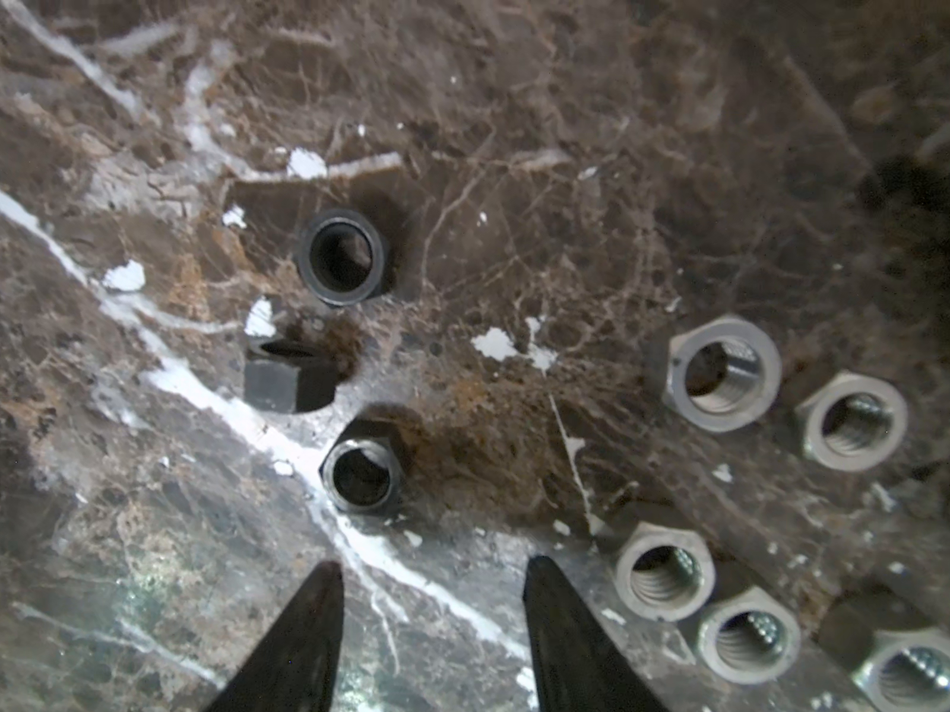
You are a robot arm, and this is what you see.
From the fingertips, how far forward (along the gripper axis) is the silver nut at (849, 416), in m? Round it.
roughly 0.02 m
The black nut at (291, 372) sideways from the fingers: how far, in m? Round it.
0.03 m to the left
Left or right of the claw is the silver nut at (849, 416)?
right
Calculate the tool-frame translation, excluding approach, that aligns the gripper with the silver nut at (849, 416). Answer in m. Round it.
0.10 m to the right, then 0.03 m up
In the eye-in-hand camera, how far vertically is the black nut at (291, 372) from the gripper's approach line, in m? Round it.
0.04 m up
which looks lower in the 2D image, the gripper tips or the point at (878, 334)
the gripper tips
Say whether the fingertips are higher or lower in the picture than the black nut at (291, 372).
lower
